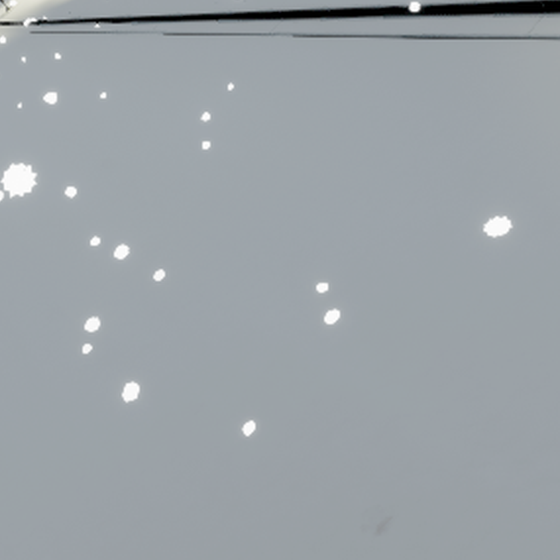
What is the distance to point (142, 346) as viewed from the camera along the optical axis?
7.11 m

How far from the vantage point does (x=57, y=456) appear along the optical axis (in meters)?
6.67

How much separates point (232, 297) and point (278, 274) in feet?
1.84

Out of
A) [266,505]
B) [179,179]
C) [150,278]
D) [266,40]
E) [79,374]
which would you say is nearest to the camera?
[266,505]

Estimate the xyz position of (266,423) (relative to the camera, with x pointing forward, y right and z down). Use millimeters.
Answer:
(5691, -147, 1162)

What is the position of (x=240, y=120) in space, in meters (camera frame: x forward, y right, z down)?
(9.35, -0.61, -2.44)

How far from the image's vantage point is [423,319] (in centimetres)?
557

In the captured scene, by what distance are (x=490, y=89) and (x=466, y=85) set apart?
0.33m

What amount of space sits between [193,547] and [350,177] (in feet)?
13.1

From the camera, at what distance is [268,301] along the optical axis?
21.7 feet

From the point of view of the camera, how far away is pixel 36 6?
24.3 metres

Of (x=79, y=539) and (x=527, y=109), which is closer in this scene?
(x=79, y=539)

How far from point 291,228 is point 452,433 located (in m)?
2.98

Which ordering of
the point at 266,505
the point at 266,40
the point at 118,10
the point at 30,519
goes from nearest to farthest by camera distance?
the point at 266,505, the point at 30,519, the point at 266,40, the point at 118,10

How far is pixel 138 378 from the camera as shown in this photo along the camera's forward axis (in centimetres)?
683

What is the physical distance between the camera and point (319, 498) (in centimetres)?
507

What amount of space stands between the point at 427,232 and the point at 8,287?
6.57 m

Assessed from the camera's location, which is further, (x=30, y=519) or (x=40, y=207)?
(x=40, y=207)

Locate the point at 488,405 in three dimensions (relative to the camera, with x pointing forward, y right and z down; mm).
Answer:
(4877, 1434, 827)

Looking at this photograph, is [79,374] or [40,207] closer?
[79,374]

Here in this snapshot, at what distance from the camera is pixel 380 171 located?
7.03m

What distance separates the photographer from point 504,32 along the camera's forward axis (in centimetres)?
740

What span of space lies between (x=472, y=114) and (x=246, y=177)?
2915 millimetres
